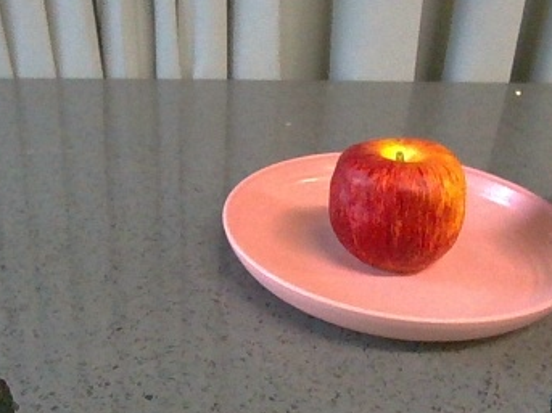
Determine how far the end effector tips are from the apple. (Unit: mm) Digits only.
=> 230
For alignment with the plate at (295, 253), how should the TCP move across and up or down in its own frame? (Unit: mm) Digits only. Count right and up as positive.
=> [38, -114]
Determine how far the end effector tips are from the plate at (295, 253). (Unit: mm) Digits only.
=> 269
